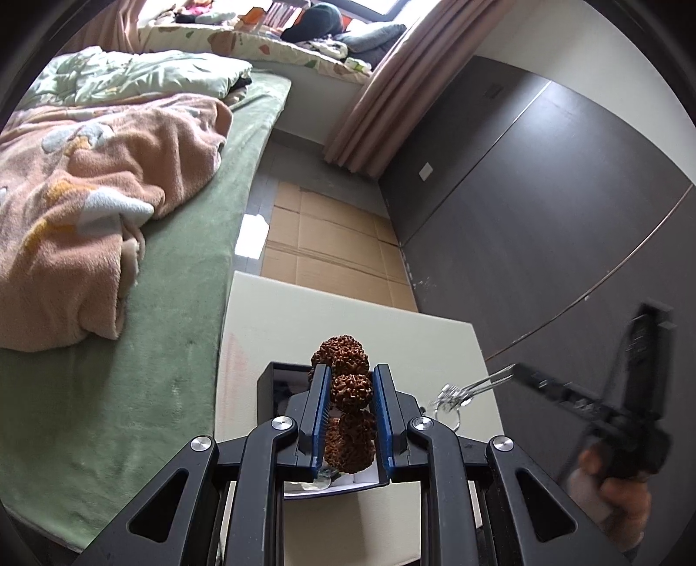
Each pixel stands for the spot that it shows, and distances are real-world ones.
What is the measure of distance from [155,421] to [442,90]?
184.8 cm

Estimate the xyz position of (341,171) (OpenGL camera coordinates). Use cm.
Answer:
(-5.7, 85.2, -159.4)

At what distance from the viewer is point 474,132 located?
3.226ft

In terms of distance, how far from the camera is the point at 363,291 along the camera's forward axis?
1074 millimetres

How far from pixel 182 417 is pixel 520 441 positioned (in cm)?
84.3

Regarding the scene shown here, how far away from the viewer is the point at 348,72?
3.650 feet

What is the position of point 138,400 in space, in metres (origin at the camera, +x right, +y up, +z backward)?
(-0.194, -0.089, -0.176)

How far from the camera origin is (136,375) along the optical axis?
18.6 centimetres

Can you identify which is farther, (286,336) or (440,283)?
(440,283)

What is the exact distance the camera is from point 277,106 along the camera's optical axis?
29.21 inches

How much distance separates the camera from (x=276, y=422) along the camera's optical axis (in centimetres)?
8.0

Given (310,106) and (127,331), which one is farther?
(310,106)

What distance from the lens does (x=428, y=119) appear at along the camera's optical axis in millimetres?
1331

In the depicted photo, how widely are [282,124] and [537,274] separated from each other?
1.582 metres

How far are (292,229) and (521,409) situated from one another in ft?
3.539

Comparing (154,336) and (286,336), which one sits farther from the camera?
(286,336)

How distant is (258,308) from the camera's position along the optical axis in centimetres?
30.0
